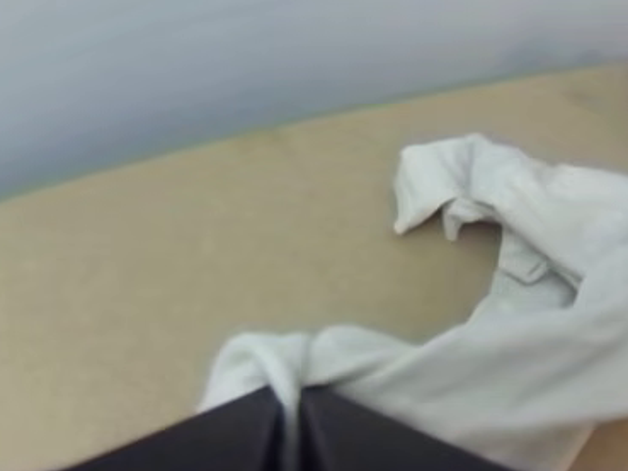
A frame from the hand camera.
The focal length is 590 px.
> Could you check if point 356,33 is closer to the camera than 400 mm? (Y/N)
N
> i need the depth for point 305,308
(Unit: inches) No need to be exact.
around 14 in
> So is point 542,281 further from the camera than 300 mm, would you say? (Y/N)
Y
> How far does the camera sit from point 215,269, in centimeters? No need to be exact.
around 38 cm
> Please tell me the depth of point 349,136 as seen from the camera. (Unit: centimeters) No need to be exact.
around 47 cm
